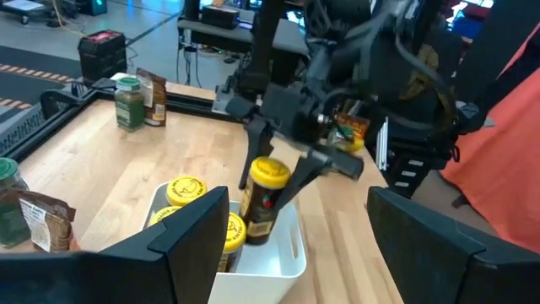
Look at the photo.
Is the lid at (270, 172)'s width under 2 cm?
Nope
